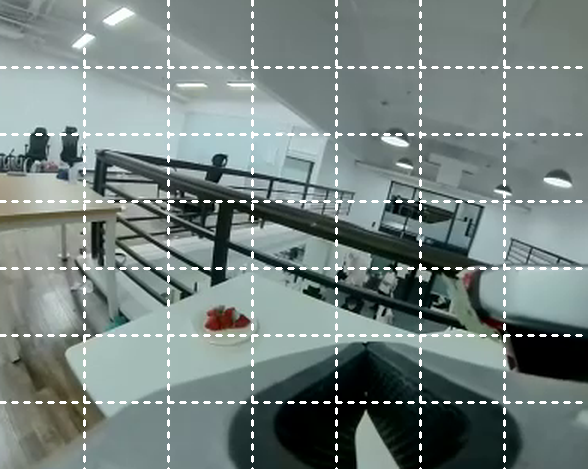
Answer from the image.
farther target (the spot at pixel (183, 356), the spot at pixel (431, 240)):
spot at pixel (431, 240)
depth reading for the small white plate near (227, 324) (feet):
1.8
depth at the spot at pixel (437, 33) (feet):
7.8
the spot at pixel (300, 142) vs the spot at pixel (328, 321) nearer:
spot at pixel (328, 321)
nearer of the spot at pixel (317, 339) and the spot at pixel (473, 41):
spot at pixel (317, 339)
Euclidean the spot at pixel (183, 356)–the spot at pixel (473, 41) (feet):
14.2
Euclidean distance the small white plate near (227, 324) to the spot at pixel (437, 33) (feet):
13.7
